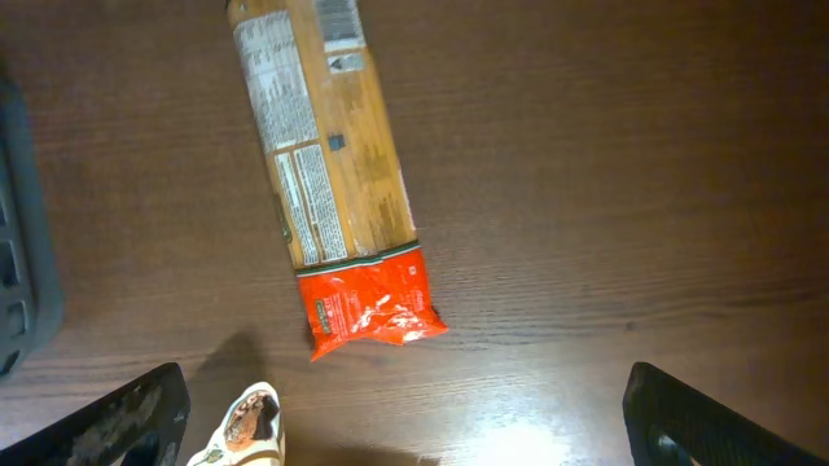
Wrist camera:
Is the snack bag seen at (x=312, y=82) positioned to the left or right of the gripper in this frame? Looks like left.
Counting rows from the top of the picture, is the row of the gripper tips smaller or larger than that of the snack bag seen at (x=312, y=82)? The row number is larger for the gripper tips.
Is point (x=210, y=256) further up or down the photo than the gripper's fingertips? Point (x=210, y=256) is further up in the photo.
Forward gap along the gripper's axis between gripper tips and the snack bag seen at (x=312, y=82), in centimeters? Something like 20.7 cm.
